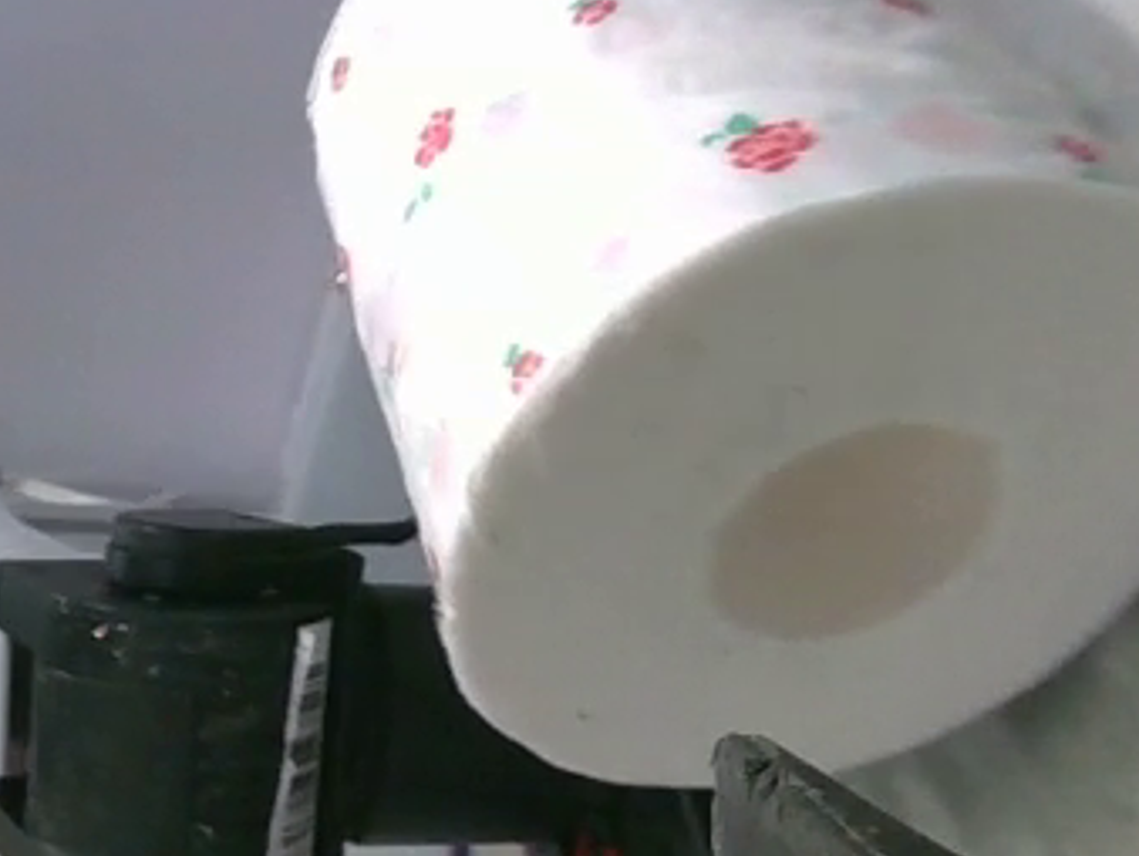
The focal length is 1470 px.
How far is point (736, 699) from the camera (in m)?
0.213
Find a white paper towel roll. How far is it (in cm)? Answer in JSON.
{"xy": [834, 375], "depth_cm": 17.1}
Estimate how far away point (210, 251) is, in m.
0.599
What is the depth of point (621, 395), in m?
0.167
